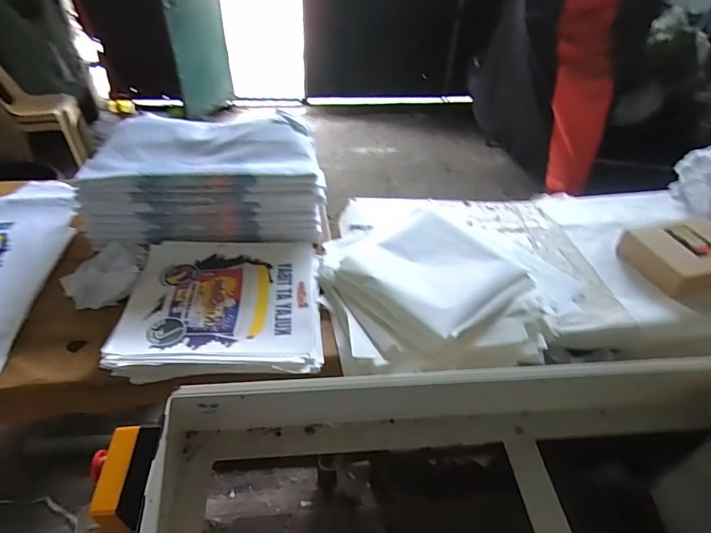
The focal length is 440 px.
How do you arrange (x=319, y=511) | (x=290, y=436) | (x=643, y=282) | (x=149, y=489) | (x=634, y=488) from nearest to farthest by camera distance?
(x=149, y=489)
(x=290, y=436)
(x=643, y=282)
(x=319, y=511)
(x=634, y=488)

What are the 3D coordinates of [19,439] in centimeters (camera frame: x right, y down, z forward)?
(-106.5, 54.9, 138.0)

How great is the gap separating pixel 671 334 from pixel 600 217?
0.428 metres

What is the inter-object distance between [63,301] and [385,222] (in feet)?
2.639

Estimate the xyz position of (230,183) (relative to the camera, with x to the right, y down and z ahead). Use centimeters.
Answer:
(-29.8, -19.9, 103.6)

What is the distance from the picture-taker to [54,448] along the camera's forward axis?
1.372 m

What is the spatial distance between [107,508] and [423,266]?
70.7 centimetres

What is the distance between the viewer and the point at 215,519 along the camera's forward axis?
1260 millimetres

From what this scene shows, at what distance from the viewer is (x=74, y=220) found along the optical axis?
1.145m

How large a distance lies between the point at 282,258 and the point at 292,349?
272mm

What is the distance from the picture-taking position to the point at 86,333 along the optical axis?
0.895 m

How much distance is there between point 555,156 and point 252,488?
2345 millimetres

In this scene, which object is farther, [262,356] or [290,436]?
[262,356]

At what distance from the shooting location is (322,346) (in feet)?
2.915

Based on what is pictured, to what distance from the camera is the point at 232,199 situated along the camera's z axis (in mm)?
1057

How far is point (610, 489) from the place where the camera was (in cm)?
152.2

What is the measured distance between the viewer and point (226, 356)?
83.1 cm

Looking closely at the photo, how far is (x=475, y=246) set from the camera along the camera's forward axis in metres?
1.055

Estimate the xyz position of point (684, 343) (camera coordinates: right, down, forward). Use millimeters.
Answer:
(847, 197, 1120)

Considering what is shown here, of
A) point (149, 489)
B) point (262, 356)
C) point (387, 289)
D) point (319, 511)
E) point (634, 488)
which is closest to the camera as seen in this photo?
point (149, 489)

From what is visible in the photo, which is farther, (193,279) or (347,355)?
(193,279)

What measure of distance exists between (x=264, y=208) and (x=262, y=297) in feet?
0.832

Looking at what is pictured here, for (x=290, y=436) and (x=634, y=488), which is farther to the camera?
(x=634, y=488)
